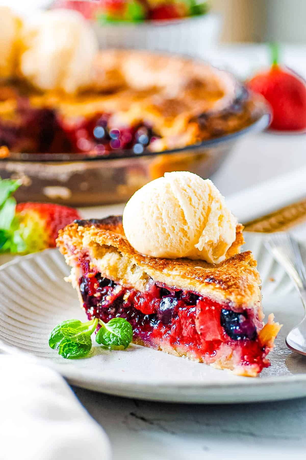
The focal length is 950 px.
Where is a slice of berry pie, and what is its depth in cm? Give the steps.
Position in the image: (173, 297)
Endpoints: (57, 244), (272, 342)
Apparent span = √((272 − 57)² + (342 − 244)²) = 236 px
Actual span ≈ 9.9 cm
Distance from the camera = focal length × actual span / apparent span = 950 × 9.9 / 236 = 39.9 cm
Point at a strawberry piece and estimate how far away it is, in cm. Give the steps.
Position in the image: (43, 223)
Endpoints: (21, 229), (77, 212)
Apparent span = √((77 − 21)² + (229 − 212)²) = 59 px
Actual span ≈ 3.2 cm
Distance from the camera = focal length × actual span / apparent span = 950 × 3.2 / 59 = 51.5 cm
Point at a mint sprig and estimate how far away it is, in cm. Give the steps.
Position in the image: (82, 333)
Endpoints: (48, 342), (132, 330)
Apparent span = √((132 − 48)² + (342 − 330)²) = 85 px
Actual span ≈ 3.5 cm
Distance from the camera = focal length × actual span / apparent span = 950 × 3.5 / 85 = 39.1 cm
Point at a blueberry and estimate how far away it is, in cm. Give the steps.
Position in the image: (237, 324)
Endpoints: (220, 313), (256, 337)
Apparent span = √((256 − 220)² + (337 − 313)²) = 43 px
Actual span ≈ 1.7 cm
Distance from the camera = focal length × actual span / apparent span = 950 × 1.7 / 43 = 37.6 cm
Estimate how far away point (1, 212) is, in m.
0.517
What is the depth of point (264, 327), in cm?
37.5
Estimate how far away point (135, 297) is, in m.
0.414
